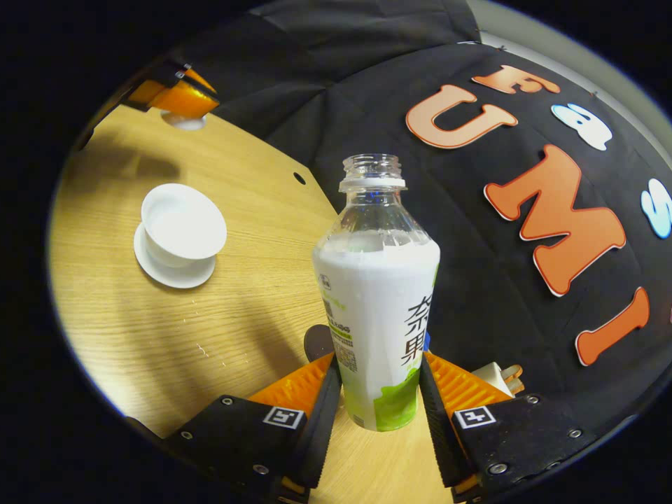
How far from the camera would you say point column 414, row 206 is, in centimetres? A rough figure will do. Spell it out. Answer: fifty-two centimetres
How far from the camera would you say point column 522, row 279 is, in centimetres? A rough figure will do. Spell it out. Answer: thirty-six centimetres
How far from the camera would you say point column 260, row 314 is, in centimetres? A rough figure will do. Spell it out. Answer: twenty-six centimetres
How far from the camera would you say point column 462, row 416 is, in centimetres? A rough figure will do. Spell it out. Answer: five centimetres
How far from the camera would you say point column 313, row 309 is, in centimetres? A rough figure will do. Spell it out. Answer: thirty-four centimetres
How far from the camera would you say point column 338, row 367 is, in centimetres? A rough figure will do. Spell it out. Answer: twelve centimetres
